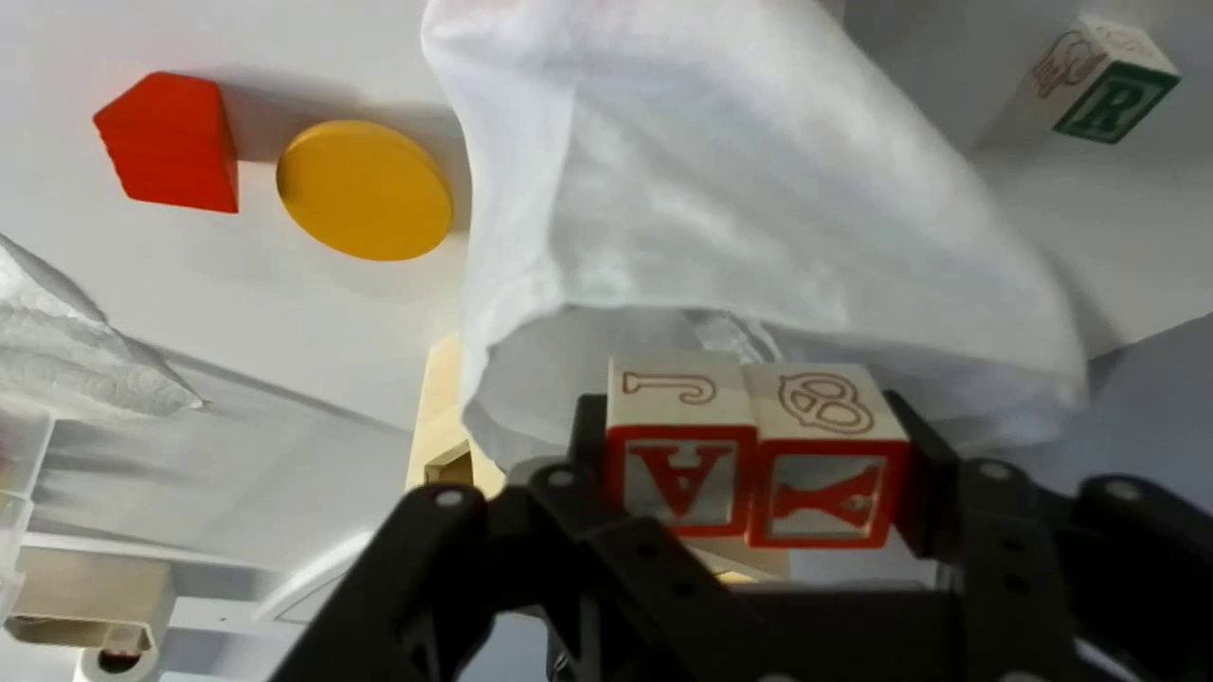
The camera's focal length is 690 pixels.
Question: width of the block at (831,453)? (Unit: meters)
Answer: 0.031 m

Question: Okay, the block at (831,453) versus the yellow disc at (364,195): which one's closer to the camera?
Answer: The block

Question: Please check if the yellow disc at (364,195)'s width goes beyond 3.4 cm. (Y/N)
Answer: Y

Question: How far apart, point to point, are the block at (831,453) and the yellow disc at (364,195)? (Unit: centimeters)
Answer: 23.1 cm

